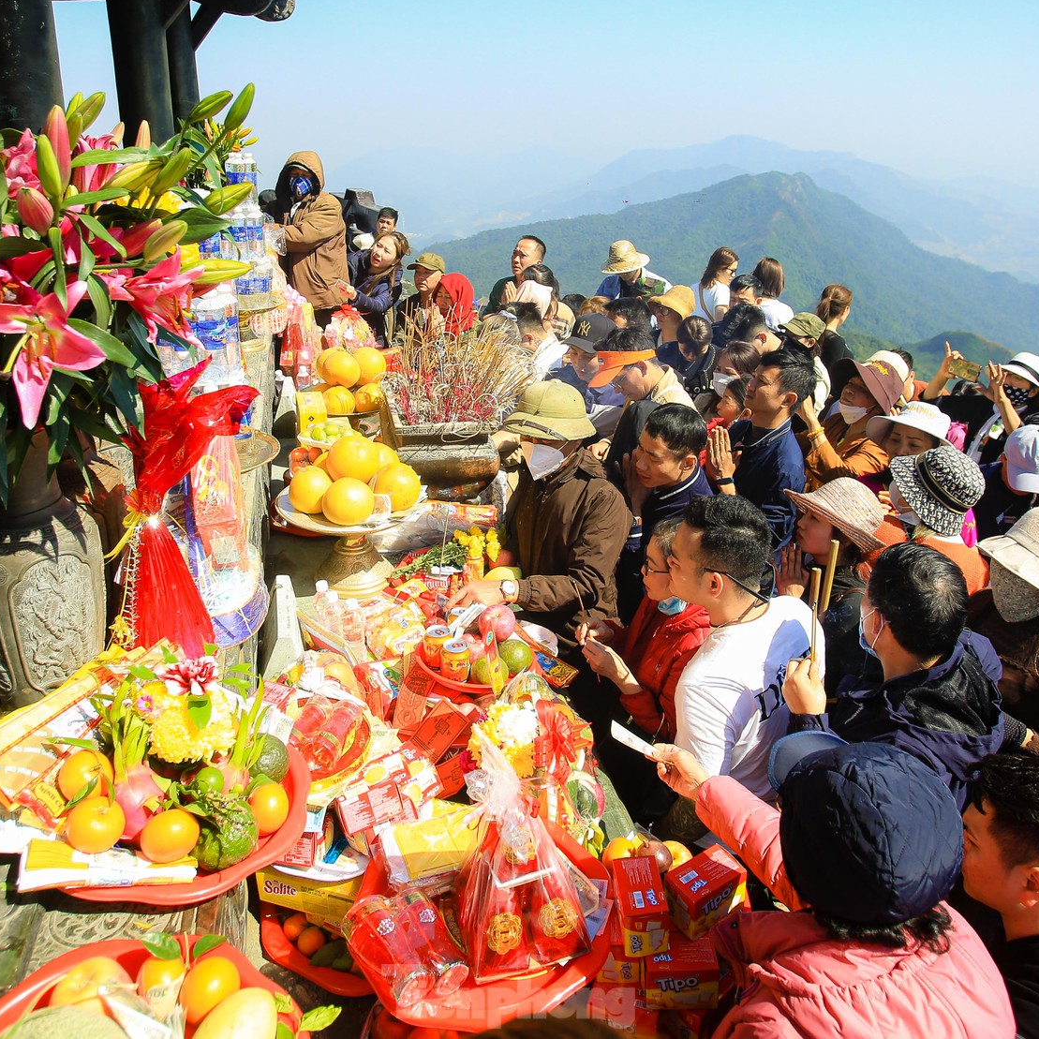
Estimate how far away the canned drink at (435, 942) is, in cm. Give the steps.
Edge pixels: (407, 889), (457, 989)
Physical span ≈ 29.0 cm
Span in the image = √((457 − 407)² + (989 − 889)²) = 112 px
Focal length ≈ 810 px
Distance = focal length × physical span ÷ span in the image = 810 × 29.0 ÷ 112 = 209.7 cm
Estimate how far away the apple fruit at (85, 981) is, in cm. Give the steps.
Edge pixels: (56, 983), (131, 983)
Physical span ≈ 15.3 cm
Span in the image = 131 − 56 = 75 px
Distance = focal length × physical span ÷ span in the image = 810 × 15.3 ÷ 75 = 165.2 cm
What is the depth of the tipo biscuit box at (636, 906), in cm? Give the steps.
Edge pixels: (638, 855), (641, 957)
Physical span ≈ 27.1 cm
Span in the image = √((641 − 638)² + (957 − 855)²) = 102 px
Distance = focal length × physical span ÷ span in the image = 810 × 27.1 ÷ 102 = 215.2 cm
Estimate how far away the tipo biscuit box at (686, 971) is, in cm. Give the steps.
Edge pixels: (644, 971), (719, 971)
Physical span ≈ 18.8 cm
Span in the image = 719 − 644 = 75 px
Distance = focal length × physical span ÷ span in the image = 810 × 18.8 ÷ 75 = 203.0 cm
